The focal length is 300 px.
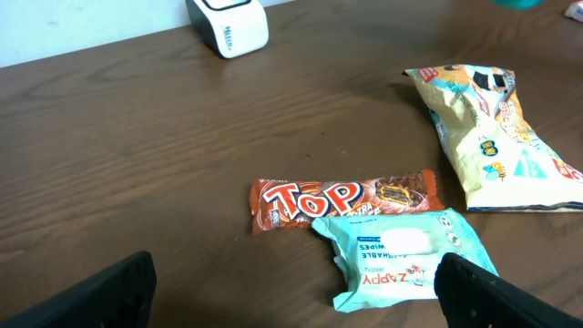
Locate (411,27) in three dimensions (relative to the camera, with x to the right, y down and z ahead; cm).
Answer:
(21.6, -25.1, 53.8)

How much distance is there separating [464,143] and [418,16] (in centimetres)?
41.1

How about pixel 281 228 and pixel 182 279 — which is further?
pixel 281 228

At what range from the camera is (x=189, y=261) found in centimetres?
23.5

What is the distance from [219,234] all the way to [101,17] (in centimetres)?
42.1

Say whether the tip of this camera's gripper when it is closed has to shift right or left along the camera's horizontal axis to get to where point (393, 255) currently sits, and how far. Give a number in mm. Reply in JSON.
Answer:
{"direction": "right", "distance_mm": 71}

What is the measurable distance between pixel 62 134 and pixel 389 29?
521 millimetres

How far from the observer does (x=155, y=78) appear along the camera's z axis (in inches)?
16.01

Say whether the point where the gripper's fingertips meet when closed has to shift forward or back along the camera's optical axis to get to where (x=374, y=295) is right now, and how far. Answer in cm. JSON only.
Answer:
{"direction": "forward", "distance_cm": 10.2}

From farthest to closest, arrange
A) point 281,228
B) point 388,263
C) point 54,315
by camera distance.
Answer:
point 281,228, point 388,263, point 54,315

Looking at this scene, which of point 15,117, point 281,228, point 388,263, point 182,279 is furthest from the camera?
point 15,117

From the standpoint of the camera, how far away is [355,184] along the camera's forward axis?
0.27 meters

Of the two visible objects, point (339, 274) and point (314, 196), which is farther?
point (314, 196)

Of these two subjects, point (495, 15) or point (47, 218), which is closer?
point (47, 218)

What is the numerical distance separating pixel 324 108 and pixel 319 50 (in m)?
0.15

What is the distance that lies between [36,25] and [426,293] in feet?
1.91

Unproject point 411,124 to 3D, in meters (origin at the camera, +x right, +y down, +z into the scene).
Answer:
(0.141, -0.048, 0.354)

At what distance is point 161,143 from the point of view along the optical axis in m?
0.32

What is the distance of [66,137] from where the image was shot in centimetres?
32.6

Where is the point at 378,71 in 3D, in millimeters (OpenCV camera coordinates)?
(125, -136, 433)

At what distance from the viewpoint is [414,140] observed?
0.33 meters

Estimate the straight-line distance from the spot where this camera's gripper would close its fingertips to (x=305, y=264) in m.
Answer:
0.15

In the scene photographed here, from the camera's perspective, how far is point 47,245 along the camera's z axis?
9.47 inches

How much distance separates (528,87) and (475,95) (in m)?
0.19

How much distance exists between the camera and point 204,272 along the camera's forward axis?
23.0cm

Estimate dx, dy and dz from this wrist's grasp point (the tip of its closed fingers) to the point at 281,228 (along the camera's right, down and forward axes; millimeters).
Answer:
(-9, 21, 162)

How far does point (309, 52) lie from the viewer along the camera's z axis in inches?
18.32
